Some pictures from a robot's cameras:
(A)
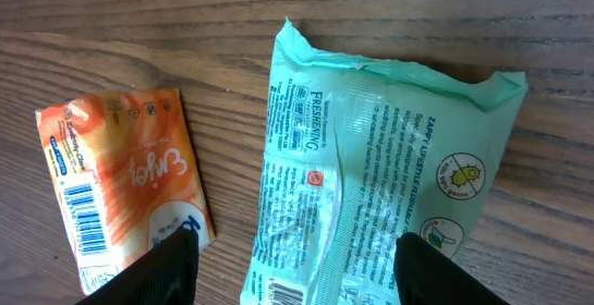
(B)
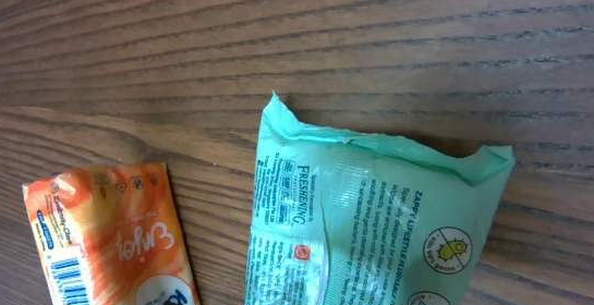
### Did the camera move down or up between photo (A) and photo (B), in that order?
Up.

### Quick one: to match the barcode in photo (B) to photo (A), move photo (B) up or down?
Up.

